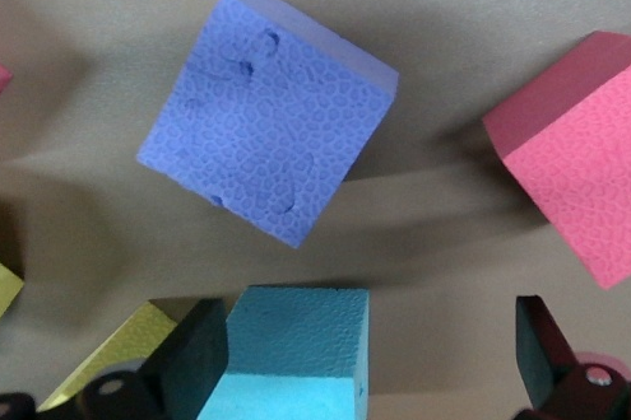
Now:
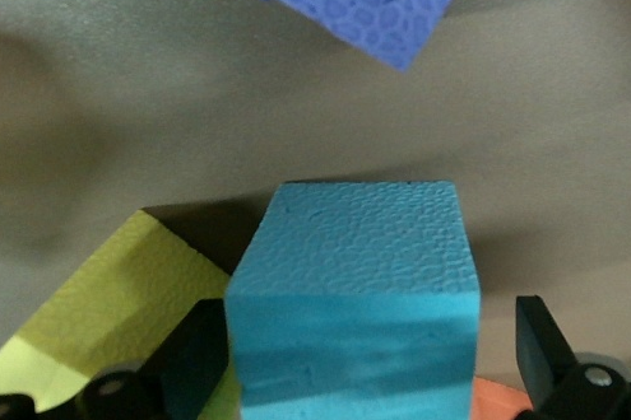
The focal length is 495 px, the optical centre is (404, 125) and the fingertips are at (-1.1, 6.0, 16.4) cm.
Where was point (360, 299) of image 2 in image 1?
[277, 379]
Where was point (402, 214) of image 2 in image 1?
[323, 316]
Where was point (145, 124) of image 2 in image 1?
[155, 243]
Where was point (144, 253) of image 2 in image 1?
[148, 334]
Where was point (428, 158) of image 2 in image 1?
[350, 272]
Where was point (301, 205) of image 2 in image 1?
[256, 305]
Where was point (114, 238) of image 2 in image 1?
[128, 323]
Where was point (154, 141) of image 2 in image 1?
[160, 255]
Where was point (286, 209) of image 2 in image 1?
[245, 308]
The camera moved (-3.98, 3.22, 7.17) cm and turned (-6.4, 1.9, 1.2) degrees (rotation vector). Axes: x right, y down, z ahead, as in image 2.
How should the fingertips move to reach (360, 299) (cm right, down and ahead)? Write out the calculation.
Match in image 1: (277, 379)
Lens distortion: small
Without the rotation = (277, 379) rotated by (6.4, -1.9, -1.2) degrees = (271, 317)
Parallax in x = 271 - 360 = -89 px
Pixels from centre = 271 - 404 = -133 px
Depth = (focal length × move right - pixels from centre × move ahead) / parallax = (495 × (-3.98) - (-133) × 7.17) / (-89) = (-1970.1 - (-953.61)) / (-89) = -1016.49 / (-89) = 11.4 cm
Right of the camera = (x - centre x) × depth / focal length = (360 - 404) × 11.4 / 495 = -1.0 cm
Down from the camera = (y - centre y) × depth / focal length = (299 - 125) × 11.4 / 495 = 4.0 cm
Offset = (right, down, depth) - fingertips = (-1.0, 4.0, 11.4) - (-1.1, 6.0, 16.4) = (0.1, -2.0, -5.0) cm
Between the fingers? no
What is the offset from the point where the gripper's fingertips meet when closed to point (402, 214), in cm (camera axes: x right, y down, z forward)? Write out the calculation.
Match in image 1: (323, 316)
Lens distortion: small
Without the rotation = (323, 316) rotated by (6.4, -1.9, -1.2) degrees = (313, 257)
Parallax in x = 313 - 402 = -89 px
Pixels from centre = 313 - 404 = -91 px
Depth = (focal length × move right - pixels from centre × move ahead) / parallax = (495 × (-3.98) - (-91) × 7.17) / (-89) = (-1970.1 - (-652.47)) / (-89) = -1317.63 / (-89) = 14.8 cm
Right of the camera = (x - centre x) × depth / focal length = (402 - 404) × 14.8 / 495 = -0.1 cm
Down from the camera = (y - centre y) × depth / focal length = (214 - 125) × 14.8 / 495 = 2.7 cm
Offset = (right, down, depth) - fingertips = (-0.1, 2.7, 14.8) - (-1.1, 6.0, 16.4) = (1.0, -3.3, -1.6) cm
Between the fingers? no
